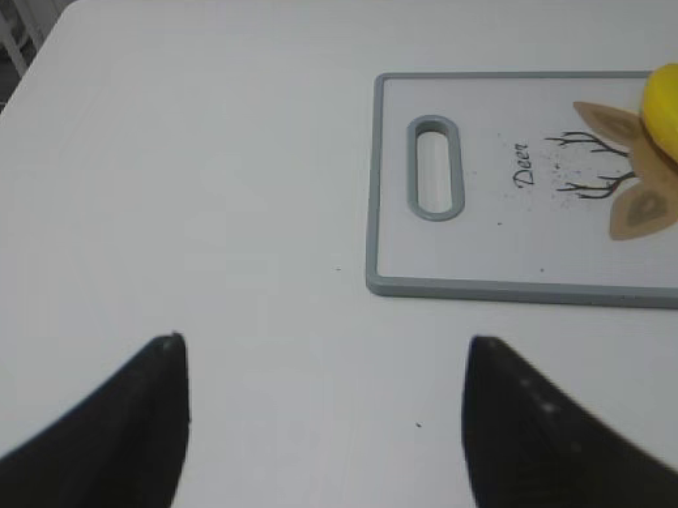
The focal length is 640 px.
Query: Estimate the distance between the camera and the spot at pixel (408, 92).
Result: ~53.9 cm
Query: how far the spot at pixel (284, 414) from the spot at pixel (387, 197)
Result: ~17.5 cm
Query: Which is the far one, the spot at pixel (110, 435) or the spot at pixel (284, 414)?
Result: The spot at pixel (284, 414)
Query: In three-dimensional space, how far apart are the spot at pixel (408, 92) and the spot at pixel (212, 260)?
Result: ~22.6 cm
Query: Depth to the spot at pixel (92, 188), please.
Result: ~49.2 cm
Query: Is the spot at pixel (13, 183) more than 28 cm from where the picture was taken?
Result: Yes
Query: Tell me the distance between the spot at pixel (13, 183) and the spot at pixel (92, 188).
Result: ~6.6 cm
